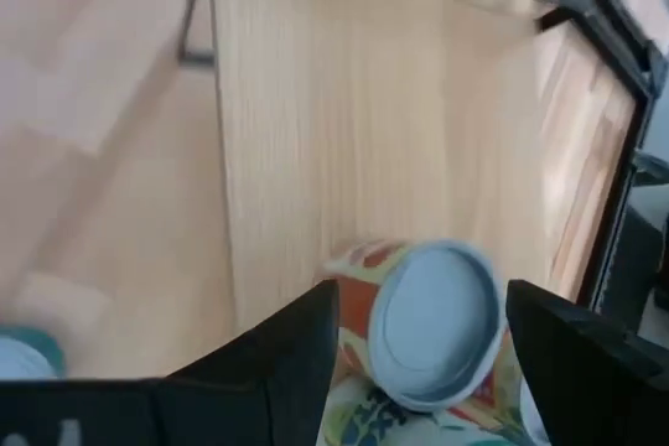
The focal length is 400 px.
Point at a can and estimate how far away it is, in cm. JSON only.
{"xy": [420, 290], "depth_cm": 15.7}
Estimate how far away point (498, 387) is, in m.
0.18
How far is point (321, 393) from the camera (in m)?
0.09
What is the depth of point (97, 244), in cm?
26.3
